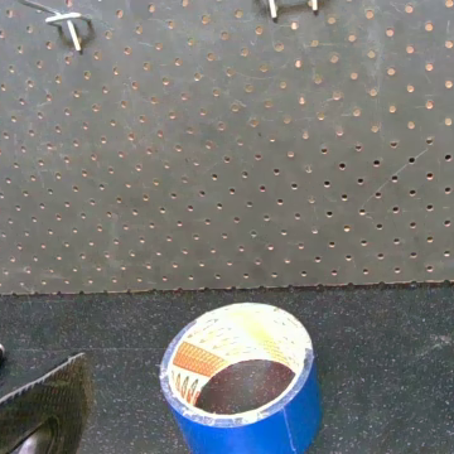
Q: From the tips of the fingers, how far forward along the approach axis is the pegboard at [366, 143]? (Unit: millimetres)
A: 223 mm more.
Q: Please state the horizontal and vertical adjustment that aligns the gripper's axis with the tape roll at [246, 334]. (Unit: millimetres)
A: Go 28 mm left and 127 mm down.
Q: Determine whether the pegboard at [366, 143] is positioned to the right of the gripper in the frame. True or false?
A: True.
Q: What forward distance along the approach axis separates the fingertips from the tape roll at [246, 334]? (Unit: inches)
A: Approx. 5.7 in.
